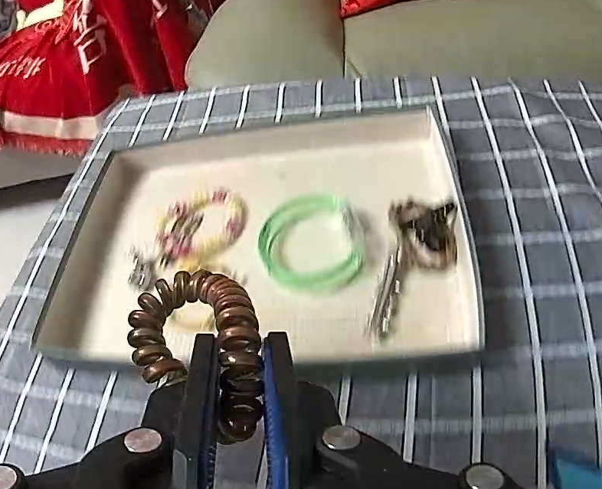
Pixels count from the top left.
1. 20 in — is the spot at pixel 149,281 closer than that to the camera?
Yes.
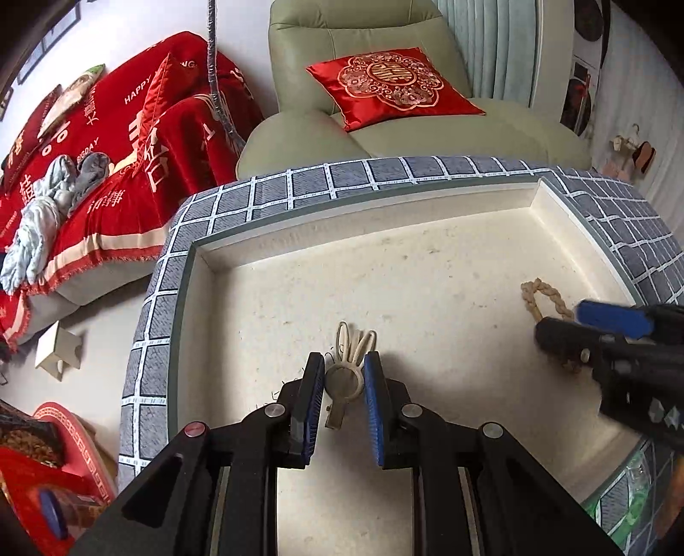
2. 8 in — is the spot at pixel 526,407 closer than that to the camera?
Yes.
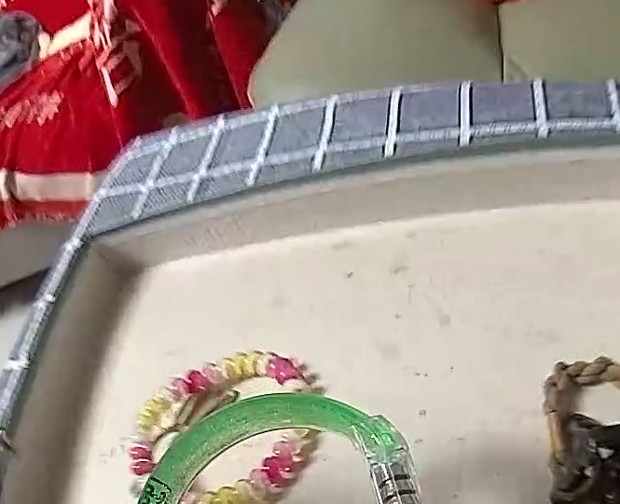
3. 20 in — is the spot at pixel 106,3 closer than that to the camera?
No.
